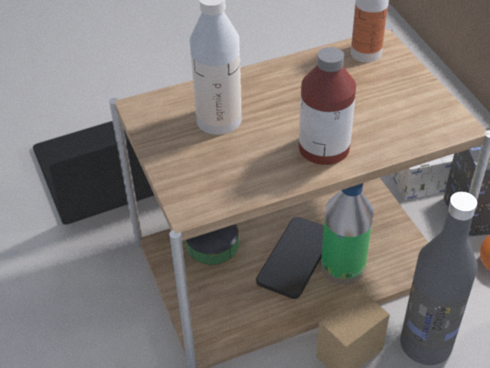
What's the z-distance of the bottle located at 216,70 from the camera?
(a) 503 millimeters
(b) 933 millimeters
b
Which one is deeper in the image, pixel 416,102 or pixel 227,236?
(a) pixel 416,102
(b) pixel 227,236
b
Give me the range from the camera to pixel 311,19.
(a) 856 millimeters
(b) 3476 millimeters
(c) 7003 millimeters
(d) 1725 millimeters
d
